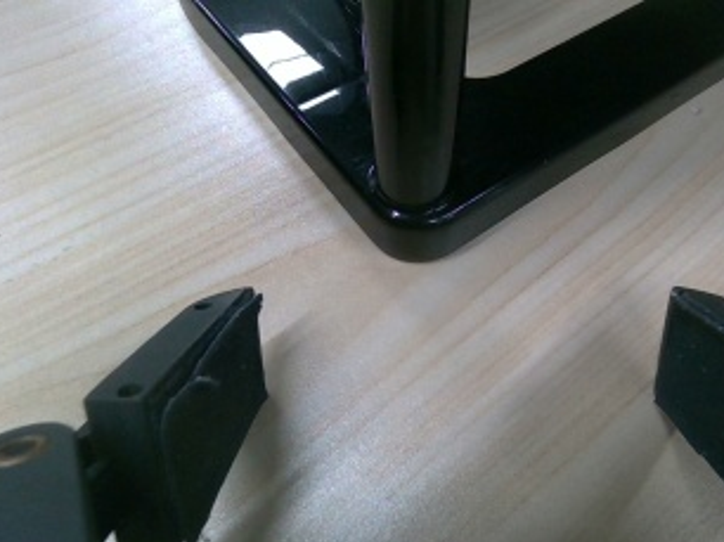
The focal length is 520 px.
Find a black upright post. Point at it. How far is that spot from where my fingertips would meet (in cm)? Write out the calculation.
Where the fingertips would meet: pixel (453, 318), depth ≈ 11.4 cm
Black upright post: pixel (415, 95), depth ≈ 8.4 cm
Ahead = object depth - fingertip depth = 8.4 - 11.4 = -3.0 cm
Right of the fingertips ≈ -0.9 cm
Down from the fingertips ≈ -3.8 cm
Straight-line distance = √(ahead² + right² + down²) = √((-3.0)² + (-0.9)² + (-3.8)²) = 4.9 cm
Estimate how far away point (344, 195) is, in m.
0.118
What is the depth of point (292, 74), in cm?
12.8
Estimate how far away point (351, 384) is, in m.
0.103
